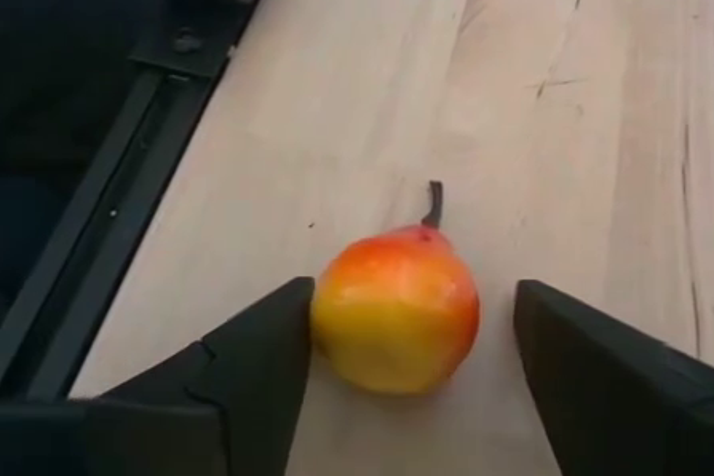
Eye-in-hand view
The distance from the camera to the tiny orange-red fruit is 8.6 cm.
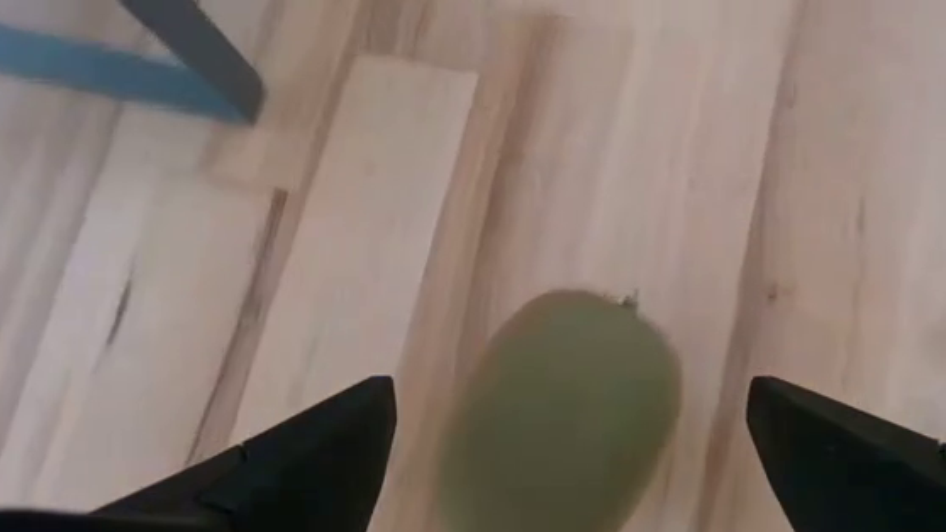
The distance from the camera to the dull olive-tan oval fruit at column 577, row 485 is 12.9 cm.
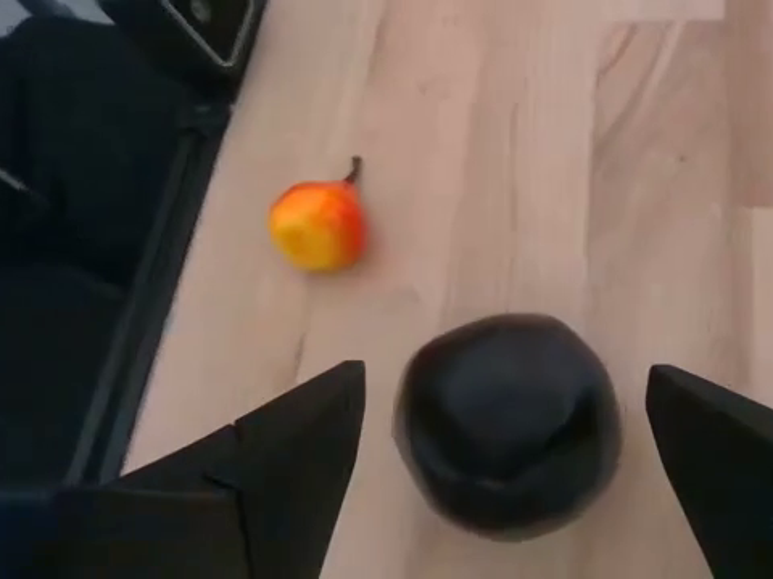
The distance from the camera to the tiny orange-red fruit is 16.8 cm.
